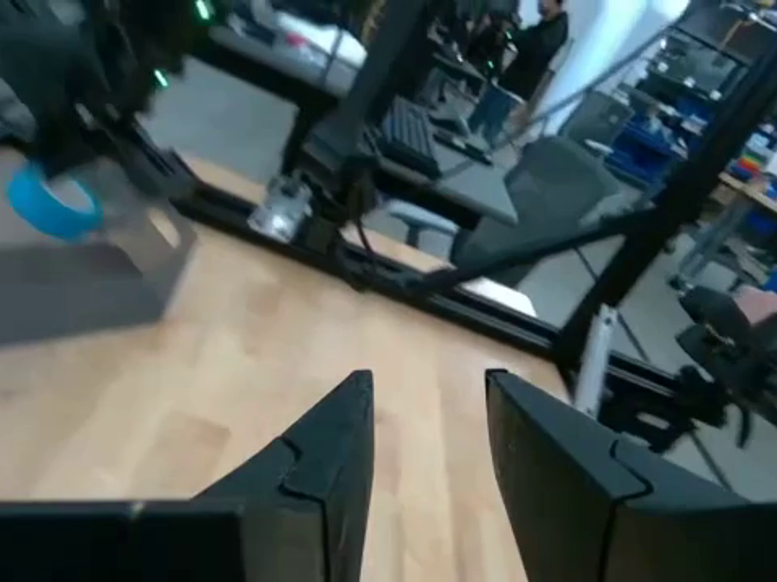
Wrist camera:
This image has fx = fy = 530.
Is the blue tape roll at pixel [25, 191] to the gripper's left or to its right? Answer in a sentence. In this image, the blue tape roll at pixel [25, 191] sits on the gripper's left.
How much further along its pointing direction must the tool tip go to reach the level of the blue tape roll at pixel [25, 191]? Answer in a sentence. The blue tape roll at pixel [25, 191] lies ahead of the gripper tips, along the gripper axis, by 0.313 meters.
